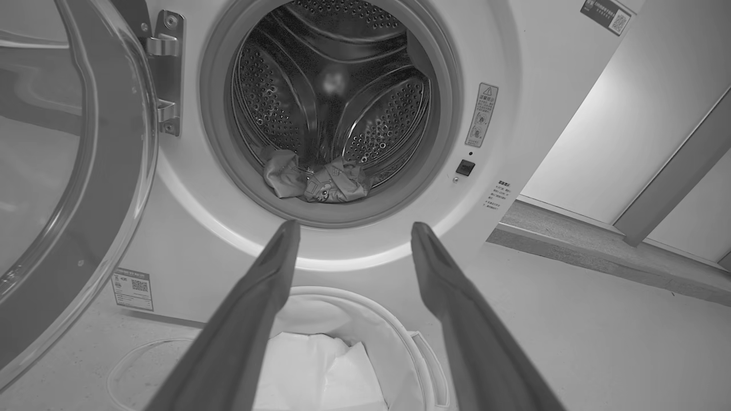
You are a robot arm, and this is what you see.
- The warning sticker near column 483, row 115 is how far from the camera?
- 36.7 centimetres
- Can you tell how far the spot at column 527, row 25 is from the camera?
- 29.8 centimetres
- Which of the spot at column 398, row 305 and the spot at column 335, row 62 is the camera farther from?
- the spot at column 335, row 62
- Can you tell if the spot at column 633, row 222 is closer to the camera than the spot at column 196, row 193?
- no
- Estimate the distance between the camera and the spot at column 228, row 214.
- 42.3 centimetres
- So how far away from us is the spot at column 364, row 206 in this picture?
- 45.2 centimetres
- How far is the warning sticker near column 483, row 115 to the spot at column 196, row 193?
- 41.5 centimetres
